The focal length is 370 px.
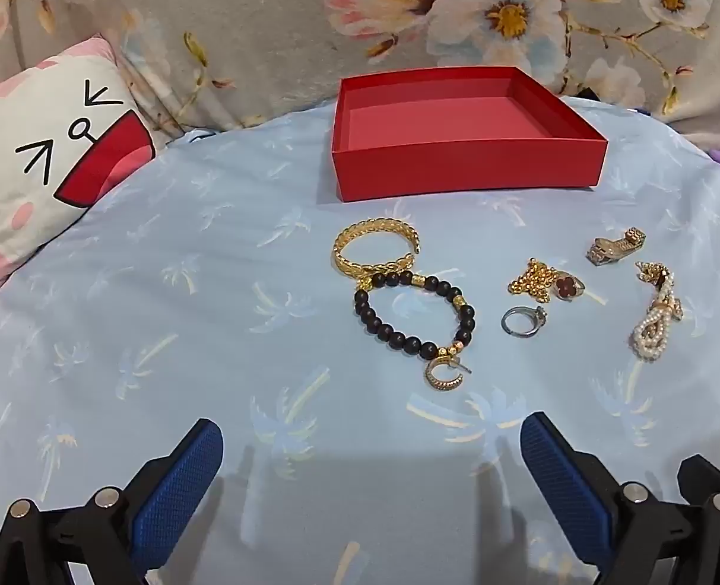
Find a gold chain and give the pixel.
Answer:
(532, 279)

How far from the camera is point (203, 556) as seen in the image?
0.106 m

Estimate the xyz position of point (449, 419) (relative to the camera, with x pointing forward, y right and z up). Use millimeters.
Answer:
(145, 38, -53)

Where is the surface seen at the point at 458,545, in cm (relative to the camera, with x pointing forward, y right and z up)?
(10.3, 3.5, -8.9)

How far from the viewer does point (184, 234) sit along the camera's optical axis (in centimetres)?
30.5

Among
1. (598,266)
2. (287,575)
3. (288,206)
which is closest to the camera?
(287,575)

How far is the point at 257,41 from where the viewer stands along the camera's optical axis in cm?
45.0

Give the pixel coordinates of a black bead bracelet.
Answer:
(416,312)

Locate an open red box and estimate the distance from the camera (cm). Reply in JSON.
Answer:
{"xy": [463, 164], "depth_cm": 27.5}

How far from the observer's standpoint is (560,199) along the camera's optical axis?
275 mm

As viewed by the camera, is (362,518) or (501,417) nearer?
(362,518)

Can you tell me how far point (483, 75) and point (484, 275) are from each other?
0.367 meters

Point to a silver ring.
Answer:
(523,322)

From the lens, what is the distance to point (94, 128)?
0.391 m

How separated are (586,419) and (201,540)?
17.1cm

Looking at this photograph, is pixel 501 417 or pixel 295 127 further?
pixel 295 127

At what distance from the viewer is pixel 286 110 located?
0.550 meters

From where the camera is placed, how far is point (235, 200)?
338 millimetres

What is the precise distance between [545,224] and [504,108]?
25.6 centimetres

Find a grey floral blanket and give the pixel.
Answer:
[262,3]

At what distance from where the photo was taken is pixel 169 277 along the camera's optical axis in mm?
253

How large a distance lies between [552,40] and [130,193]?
66.3 cm

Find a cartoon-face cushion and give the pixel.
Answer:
(42,164)
